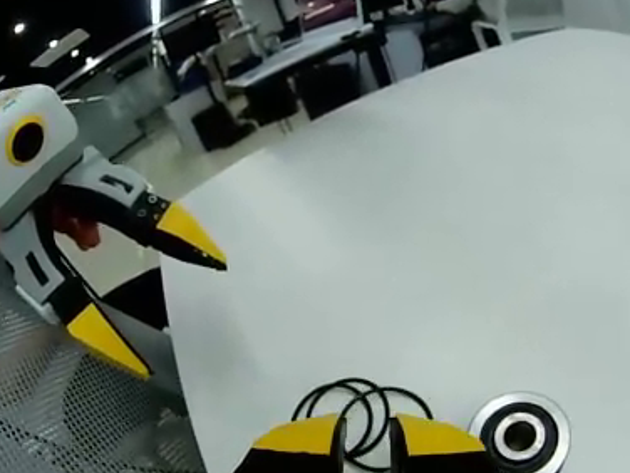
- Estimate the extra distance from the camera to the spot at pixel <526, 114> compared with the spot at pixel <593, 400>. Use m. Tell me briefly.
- Roughly 0.232 m farther from the camera.
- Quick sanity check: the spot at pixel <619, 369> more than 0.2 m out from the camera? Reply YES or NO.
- NO
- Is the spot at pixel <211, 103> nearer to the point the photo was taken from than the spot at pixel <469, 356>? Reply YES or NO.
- NO
